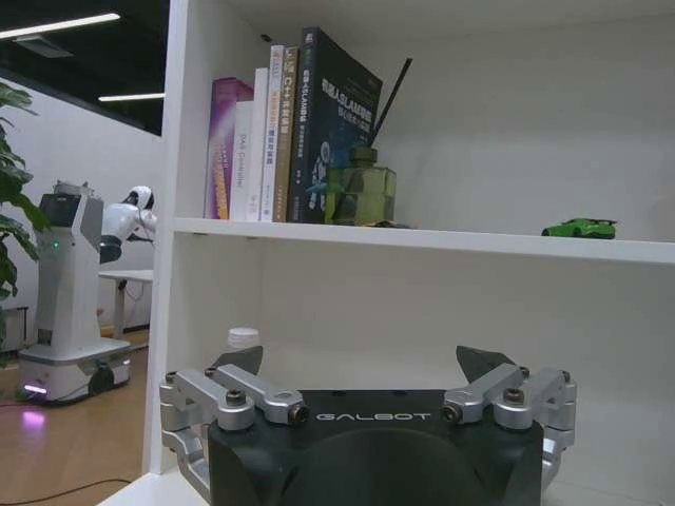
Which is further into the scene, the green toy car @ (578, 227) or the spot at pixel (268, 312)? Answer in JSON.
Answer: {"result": "spot at pixel (268, 312)"}
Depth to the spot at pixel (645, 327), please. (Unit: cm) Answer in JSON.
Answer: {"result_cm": 56.7}
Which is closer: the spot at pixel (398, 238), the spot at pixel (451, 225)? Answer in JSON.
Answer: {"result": "spot at pixel (398, 238)"}
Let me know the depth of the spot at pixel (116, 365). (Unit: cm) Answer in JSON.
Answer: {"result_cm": 281.1}
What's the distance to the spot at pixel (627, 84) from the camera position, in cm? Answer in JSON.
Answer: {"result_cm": 57.4}
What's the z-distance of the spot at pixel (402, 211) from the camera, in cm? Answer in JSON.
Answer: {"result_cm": 68.2}
